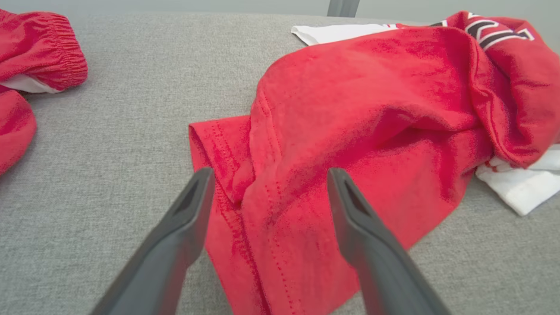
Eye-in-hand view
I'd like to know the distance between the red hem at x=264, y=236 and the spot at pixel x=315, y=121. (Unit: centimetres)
Just about 6.4 centimetres.
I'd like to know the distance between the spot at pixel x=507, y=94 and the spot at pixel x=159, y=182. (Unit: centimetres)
Just about 21.6 centimetres.
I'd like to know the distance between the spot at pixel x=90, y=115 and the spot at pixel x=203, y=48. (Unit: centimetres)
Just about 13.0 centimetres.
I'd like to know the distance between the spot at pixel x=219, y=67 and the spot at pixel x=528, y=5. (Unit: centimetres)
Just about 94.3 centimetres.
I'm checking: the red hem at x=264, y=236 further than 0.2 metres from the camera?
Nope.
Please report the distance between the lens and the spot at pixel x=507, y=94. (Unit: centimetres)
Roughly 18.1 centimetres from the viewpoint.
